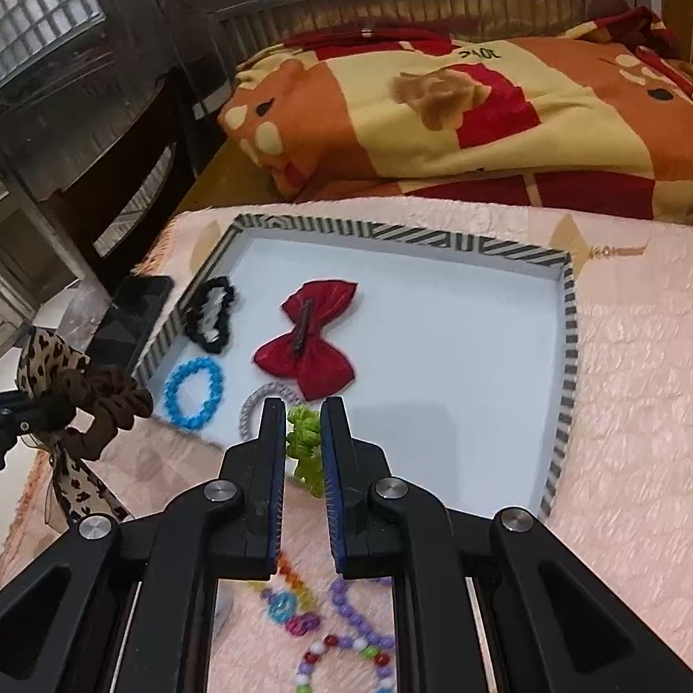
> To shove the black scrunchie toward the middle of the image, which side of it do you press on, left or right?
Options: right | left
left
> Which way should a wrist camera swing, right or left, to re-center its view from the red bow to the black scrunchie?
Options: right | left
left
